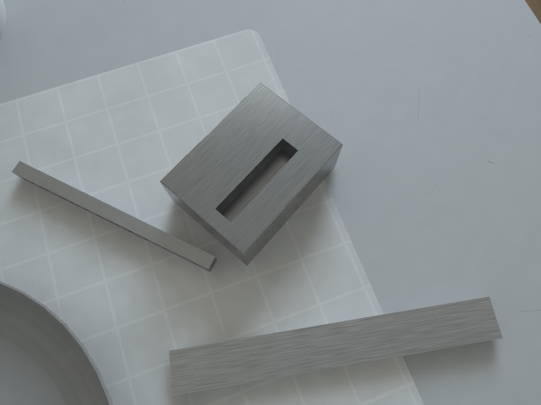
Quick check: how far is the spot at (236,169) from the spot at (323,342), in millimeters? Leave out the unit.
115

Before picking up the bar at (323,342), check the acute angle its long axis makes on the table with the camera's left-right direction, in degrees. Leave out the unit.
9

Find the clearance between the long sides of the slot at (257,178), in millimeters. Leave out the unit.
13

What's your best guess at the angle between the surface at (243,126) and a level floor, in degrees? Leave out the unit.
0

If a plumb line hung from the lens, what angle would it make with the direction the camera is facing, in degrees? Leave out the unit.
19

